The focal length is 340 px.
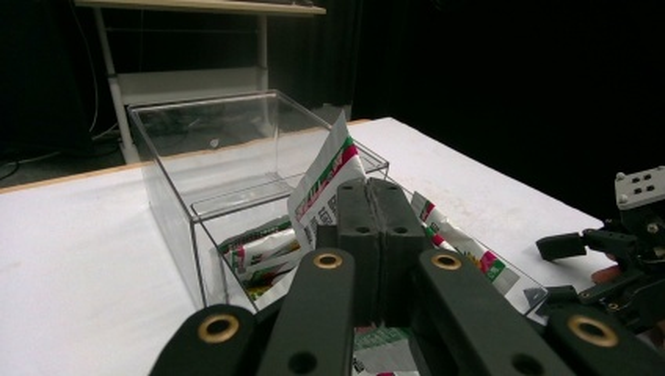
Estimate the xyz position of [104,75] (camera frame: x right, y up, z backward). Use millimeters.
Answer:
(-1075, 530, -1590)

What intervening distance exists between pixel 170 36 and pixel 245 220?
5.925 feet

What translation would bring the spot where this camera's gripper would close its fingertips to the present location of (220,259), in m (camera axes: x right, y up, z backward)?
(-0.069, -0.030, -0.068)

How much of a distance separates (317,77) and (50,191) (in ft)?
7.067

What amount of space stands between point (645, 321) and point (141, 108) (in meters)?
0.441

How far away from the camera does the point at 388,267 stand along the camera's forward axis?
0.079m

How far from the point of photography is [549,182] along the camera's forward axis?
104.0 centimetres

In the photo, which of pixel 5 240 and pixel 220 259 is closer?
pixel 220 259

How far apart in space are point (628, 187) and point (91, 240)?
1.510 feet

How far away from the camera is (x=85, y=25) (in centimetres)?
146.7

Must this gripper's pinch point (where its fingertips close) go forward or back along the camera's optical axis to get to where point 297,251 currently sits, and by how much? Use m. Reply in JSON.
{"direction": "forward", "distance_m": 0.110}

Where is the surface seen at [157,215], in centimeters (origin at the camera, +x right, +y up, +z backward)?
(-16.7, -2.6, -32.4)

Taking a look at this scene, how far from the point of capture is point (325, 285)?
0.063 metres

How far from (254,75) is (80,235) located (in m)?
1.733

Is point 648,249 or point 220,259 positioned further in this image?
point 648,249

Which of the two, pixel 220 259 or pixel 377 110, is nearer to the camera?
pixel 220 259

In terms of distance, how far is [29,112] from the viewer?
1.344 meters

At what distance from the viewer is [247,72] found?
1.868m

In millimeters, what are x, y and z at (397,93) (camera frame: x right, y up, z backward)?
(281, 413, -1474)

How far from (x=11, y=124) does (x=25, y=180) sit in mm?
237

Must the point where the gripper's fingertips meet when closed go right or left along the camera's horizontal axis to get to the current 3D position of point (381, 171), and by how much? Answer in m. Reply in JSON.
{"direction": "right", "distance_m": 0.029}

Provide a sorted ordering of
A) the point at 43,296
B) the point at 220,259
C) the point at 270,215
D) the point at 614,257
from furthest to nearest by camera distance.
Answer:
the point at 614,257 → the point at 43,296 → the point at 270,215 → the point at 220,259

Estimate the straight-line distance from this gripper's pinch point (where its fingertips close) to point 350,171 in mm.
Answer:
21

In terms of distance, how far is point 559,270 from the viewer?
0.358 metres

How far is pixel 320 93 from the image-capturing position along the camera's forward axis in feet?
8.004

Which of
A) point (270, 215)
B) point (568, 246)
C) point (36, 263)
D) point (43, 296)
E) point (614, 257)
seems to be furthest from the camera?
point (568, 246)

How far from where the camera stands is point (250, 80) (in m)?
1.896
